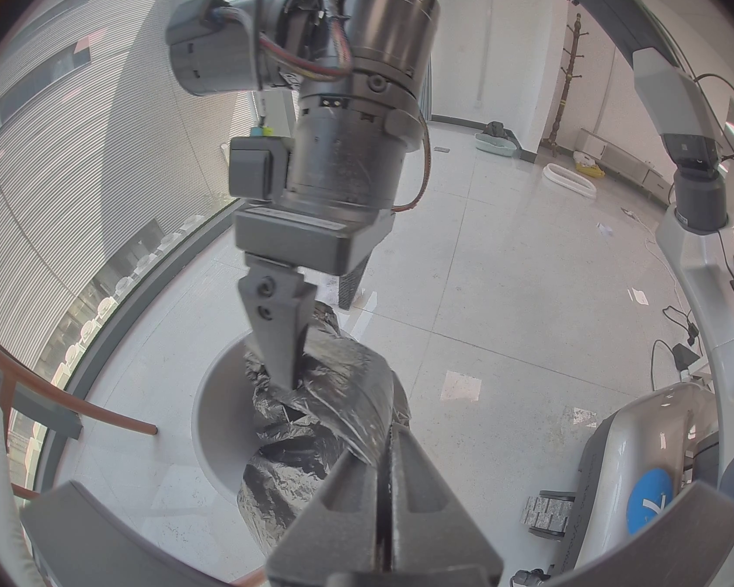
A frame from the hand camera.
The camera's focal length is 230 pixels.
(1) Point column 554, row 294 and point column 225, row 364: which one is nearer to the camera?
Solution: Point column 225, row 364
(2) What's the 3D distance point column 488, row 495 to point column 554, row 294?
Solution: 607 mm
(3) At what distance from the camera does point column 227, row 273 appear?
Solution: 714 mm
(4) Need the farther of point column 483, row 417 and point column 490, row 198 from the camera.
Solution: Point column 490, row 198
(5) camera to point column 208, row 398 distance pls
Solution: 236 mm
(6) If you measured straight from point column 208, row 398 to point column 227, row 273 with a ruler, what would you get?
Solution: 590 mm
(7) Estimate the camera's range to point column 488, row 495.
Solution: 288 mm
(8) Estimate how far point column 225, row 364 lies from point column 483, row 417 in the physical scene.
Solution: 475 mm
